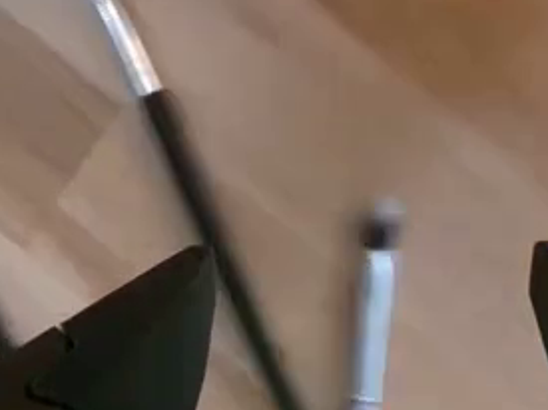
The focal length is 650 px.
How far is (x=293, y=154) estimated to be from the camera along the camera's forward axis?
146mm

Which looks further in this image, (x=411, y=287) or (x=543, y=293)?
(x=411, y=287)

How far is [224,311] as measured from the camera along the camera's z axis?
15.6cm

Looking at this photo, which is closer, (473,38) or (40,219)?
(473,38)

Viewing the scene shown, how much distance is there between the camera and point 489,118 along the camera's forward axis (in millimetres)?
138

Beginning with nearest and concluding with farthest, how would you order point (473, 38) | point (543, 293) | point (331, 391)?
point (543, 293), point (473, 38), point (331, 391)

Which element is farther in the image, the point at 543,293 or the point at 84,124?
the point at 84,124

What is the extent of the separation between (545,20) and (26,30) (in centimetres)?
11.7

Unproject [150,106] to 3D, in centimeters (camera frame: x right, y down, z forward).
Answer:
(-2.8, -2.3, 14.8)

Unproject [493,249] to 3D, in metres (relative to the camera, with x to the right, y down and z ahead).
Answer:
(0.050, 0.010, 0.143)

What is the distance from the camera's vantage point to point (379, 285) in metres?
0.15

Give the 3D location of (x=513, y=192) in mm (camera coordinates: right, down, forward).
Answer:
(53, -3, 140)

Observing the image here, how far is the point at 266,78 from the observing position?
144 mm

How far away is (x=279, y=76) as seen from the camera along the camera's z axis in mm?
144

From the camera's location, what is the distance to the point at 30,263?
162 mm

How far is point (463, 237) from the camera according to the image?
0.472ft

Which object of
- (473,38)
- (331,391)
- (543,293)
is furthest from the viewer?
(331,391)

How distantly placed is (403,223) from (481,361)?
37 mm

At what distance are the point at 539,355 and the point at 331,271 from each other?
51 mm

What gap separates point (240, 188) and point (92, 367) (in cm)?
8.6

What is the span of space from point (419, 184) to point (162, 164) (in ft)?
0.19

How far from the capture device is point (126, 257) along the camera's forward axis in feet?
0.52
